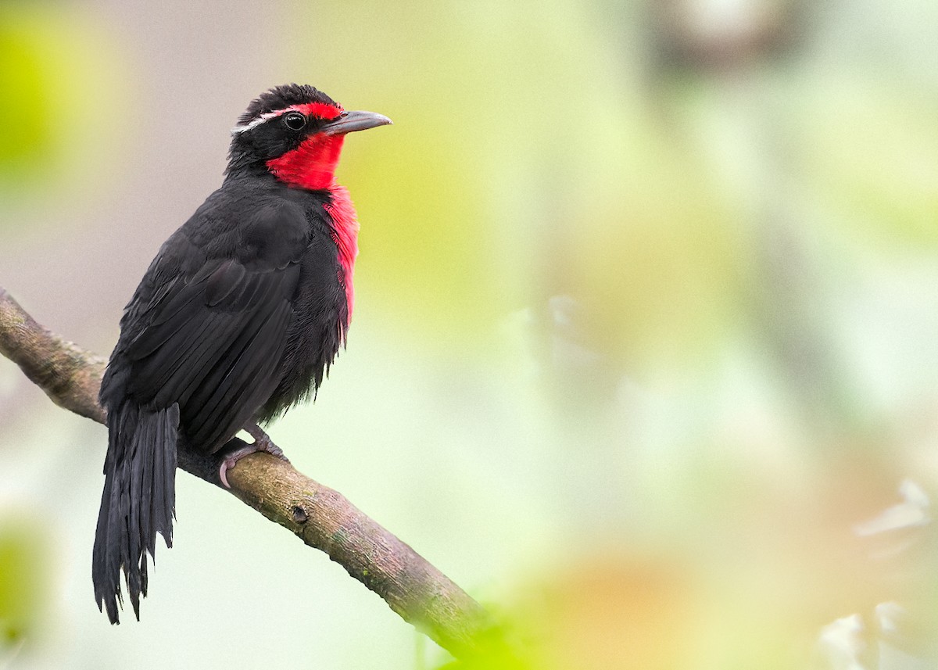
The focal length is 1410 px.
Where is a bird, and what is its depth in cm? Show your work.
Location: (227, 324)
Opposite edges: (99, 609), (332, 102)
Apparent span = √((332 − 99)² + (609 − 102)²) = 558 px
Physical span ≈ 18.3 cm
Depth = focal length × physical span ÷ apparent span = 1410 × 18.3 ÷ 558 = 46.2 cm
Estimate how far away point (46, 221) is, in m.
0.465
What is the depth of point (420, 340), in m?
0.439
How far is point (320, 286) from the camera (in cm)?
47.7
